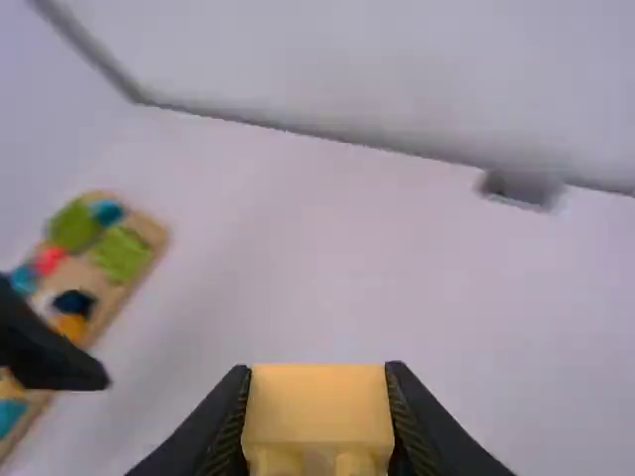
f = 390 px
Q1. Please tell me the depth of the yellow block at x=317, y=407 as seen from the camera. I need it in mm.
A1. 84

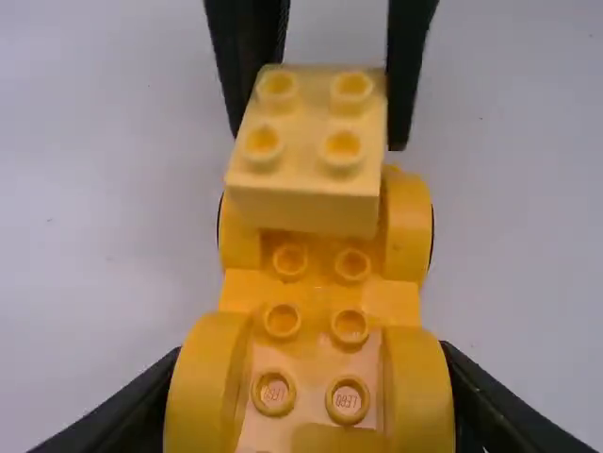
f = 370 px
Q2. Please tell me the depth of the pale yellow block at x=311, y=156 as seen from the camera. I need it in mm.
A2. 78

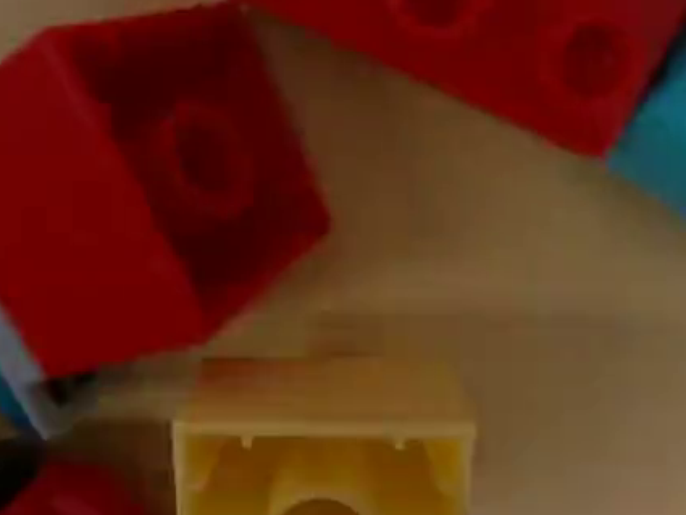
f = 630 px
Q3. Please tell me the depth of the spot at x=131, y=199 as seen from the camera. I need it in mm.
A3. 65

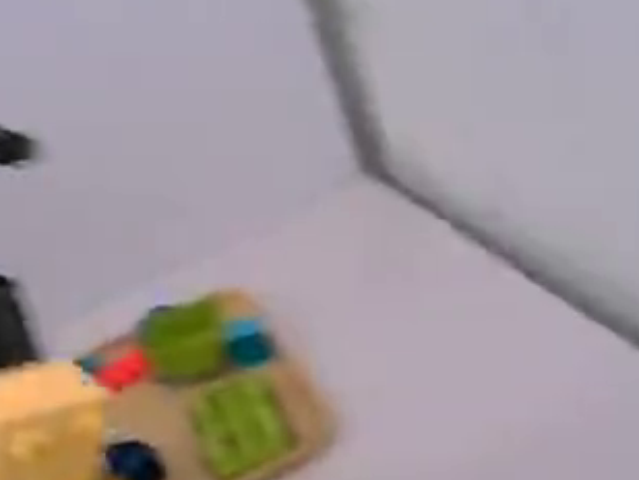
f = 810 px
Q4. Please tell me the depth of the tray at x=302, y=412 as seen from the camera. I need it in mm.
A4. 585

